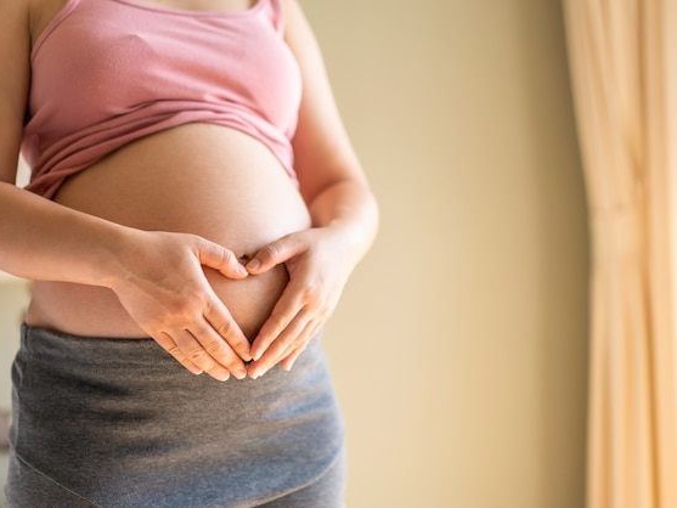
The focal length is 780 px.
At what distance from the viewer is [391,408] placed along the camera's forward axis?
5.86 feet

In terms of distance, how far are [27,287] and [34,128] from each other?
0.82 metres

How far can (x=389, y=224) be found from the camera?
179 cm

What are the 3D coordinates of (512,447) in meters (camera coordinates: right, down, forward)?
(0.41, 0.45, 1.82)

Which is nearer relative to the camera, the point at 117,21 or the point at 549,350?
the point at 117,21

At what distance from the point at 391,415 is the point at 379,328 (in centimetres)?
20

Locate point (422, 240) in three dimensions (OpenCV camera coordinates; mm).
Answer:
(194, -32, 1799)

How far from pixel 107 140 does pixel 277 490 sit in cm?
46

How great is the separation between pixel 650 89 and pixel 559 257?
17.8 inches

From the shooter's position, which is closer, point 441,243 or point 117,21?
point 117,21

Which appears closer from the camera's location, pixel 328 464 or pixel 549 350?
pixel 328 464

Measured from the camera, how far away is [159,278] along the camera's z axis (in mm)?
779

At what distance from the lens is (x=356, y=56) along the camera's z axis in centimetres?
178

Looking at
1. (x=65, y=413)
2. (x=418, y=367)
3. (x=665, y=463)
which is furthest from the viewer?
(x=418, y=367)

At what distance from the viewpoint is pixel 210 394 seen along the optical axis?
2.92 ft

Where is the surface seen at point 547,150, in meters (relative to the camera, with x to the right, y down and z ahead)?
(0.49, -0.24, 1.82)

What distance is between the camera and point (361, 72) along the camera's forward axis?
1778mm

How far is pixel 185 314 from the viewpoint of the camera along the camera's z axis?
782 millimetres

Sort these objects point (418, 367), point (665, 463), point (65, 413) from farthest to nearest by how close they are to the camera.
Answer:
point (418, 367), point (665, 463), point (65, 413)

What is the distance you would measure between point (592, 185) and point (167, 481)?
1.19 metres

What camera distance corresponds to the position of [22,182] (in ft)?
5.43

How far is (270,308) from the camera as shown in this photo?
89cm

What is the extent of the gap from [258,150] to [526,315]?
102cm
